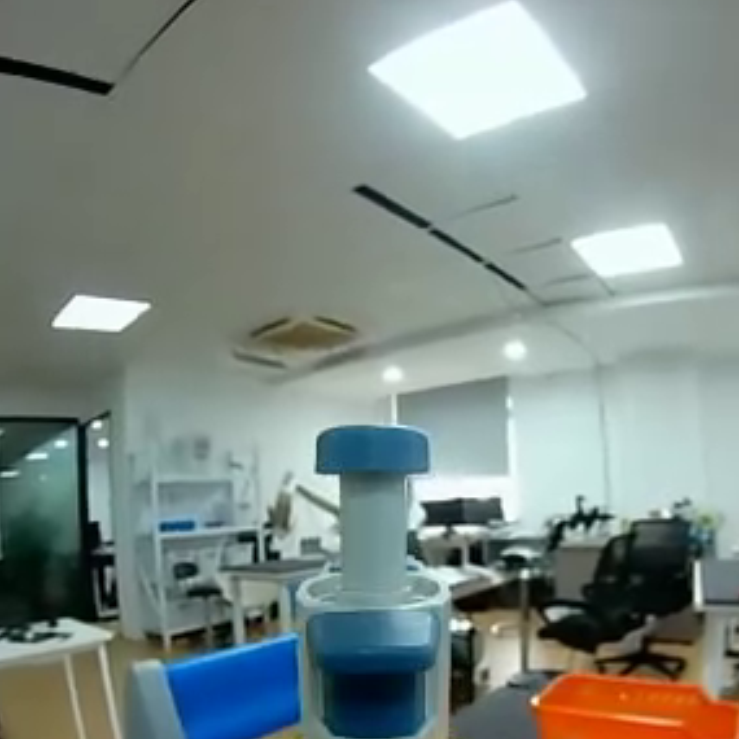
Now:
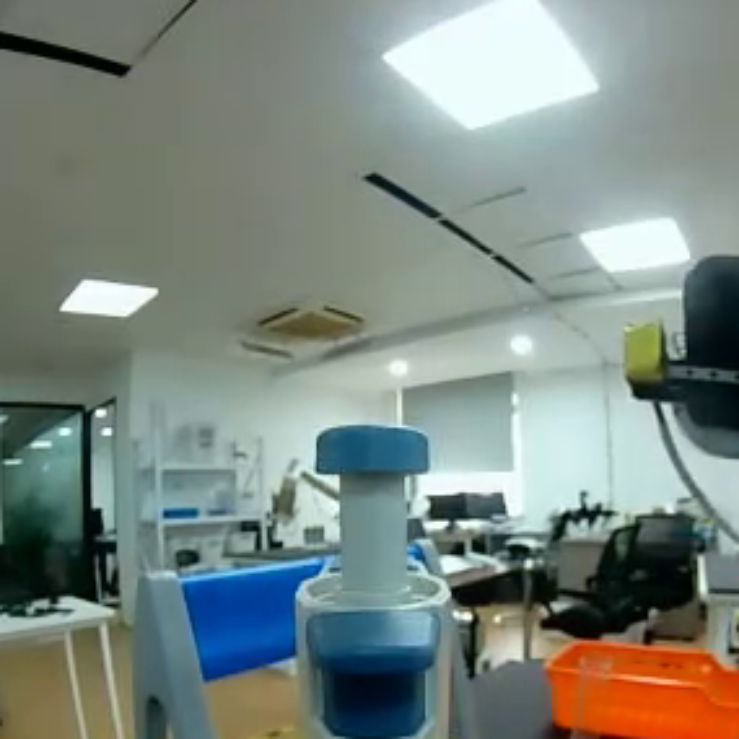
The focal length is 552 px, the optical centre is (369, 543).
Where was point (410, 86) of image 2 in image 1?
[398, 98]
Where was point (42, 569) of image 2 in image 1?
[42, 582]
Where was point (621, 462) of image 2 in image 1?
[617, 464]
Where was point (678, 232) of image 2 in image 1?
[670, 236]
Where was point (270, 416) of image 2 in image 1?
[266, 425]
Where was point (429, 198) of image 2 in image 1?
[418, 208]
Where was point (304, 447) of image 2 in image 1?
[301, 454]
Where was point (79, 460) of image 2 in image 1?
[75, 472]
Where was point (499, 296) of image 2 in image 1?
[491, 303]
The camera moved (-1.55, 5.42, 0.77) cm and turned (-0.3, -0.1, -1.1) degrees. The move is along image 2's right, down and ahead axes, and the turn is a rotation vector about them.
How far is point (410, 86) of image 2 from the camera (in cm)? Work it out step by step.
Same point in image 1: (398, 98)
Lens distortion: too large to triangulate
Estimated depth ≈ 154.4 cm
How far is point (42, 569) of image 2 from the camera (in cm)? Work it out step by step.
Same point in image 1: (42, 582)
Lens distortion: too large to triangulate
Estimated depth ≈ 513.9 cm
